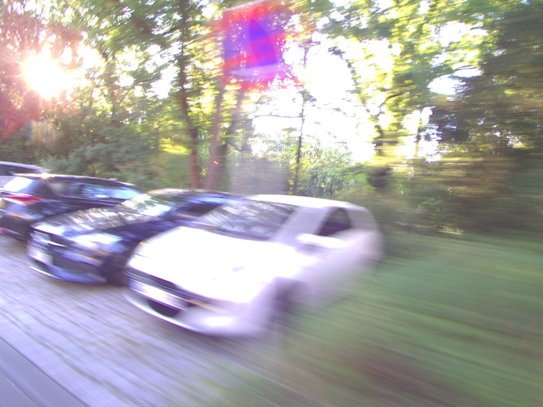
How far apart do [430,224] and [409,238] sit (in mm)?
715

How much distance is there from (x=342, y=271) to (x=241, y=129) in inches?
284

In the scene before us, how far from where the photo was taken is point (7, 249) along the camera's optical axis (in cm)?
676

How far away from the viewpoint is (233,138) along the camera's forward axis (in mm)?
11060

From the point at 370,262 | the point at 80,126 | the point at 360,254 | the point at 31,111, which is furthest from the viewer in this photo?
the point at 80,126

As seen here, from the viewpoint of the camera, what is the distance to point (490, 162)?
19.9 ft

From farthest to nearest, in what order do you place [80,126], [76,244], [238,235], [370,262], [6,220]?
[80,126] > [6,220] > [370,262] > [76,244] > [238,235]

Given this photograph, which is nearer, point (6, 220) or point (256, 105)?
point (256, 105)

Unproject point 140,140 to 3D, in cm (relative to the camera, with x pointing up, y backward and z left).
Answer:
(315, -1800, 686)

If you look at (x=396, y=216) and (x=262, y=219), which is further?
(x=396, y=216)

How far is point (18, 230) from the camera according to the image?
6.03m

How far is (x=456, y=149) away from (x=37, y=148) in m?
22.7

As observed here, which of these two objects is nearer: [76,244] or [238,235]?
[238,235]

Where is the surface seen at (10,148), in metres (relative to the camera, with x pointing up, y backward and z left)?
(3.23, -21.18, 15.82)

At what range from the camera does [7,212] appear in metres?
6.15

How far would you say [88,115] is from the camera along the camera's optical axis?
24.0 metres

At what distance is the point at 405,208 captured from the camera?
6.83 metres

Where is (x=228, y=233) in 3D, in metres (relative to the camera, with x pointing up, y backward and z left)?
(-0.34, -3.96, 0.50)

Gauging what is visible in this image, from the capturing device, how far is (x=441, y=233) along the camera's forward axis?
6983 millimetres

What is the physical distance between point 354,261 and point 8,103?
25.4m

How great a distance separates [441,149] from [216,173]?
23.5ft

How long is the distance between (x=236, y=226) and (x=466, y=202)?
15.0ft

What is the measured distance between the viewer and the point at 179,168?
13.3m
